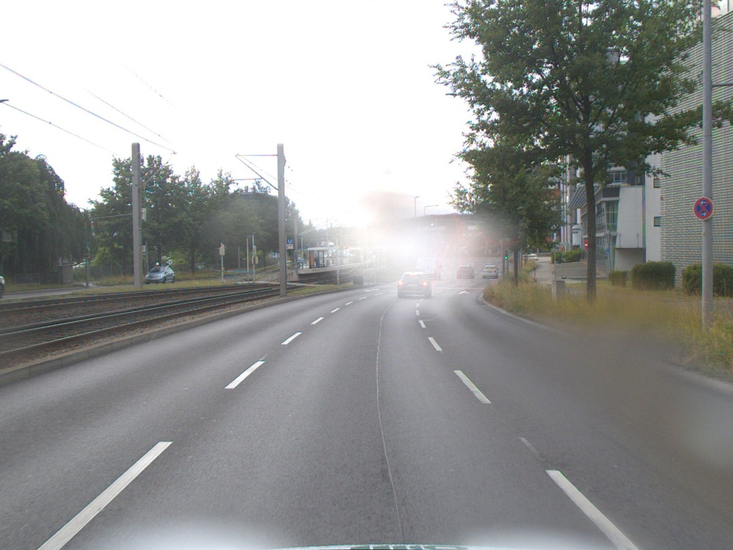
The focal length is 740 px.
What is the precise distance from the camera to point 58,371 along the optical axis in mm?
10929

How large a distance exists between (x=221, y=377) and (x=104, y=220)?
61.1 metres

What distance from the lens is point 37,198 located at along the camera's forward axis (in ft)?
170

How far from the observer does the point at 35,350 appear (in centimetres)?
1410

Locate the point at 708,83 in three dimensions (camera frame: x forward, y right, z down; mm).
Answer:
(13966, 6481, -3465)

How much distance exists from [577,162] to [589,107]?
1753 millimetres

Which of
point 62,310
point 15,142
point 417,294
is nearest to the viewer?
point 62,310

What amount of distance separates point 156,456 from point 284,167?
33.4 metres

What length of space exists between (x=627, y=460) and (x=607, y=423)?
1.53 m

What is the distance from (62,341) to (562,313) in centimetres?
1254

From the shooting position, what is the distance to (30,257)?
55635 millimetres

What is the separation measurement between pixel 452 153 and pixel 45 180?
46.7m

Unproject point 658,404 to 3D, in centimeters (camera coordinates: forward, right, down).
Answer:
(878, 347, 146)

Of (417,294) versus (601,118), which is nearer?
(601,118)

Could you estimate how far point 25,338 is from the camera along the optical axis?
16976 mm

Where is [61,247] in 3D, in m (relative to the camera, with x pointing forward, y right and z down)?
(58.40, -24.05, -2.07)

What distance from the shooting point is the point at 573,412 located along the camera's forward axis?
820 cm

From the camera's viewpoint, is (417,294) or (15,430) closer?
(15,430)

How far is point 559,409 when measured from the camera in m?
8.48

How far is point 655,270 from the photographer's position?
1472 inches

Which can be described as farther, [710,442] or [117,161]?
[117,161]

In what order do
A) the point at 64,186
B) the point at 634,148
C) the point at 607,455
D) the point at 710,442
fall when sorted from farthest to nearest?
the point at 64,186
the point at 634,148
the point at 710,442
the point at 607,455

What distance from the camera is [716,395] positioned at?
940 centimetres
